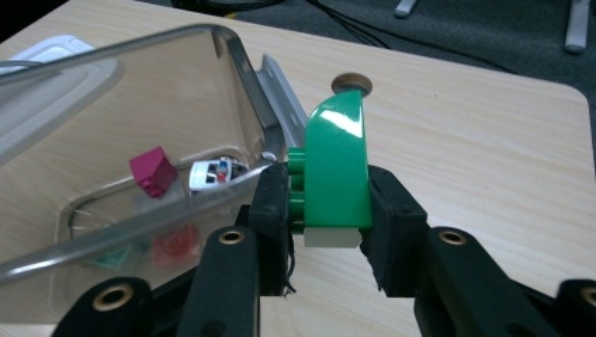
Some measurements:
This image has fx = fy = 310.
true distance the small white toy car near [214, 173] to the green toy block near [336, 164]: 18.8 cm
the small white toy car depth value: 26.2 cm
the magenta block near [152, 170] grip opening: 3.5 cm
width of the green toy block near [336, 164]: 2.4 cm
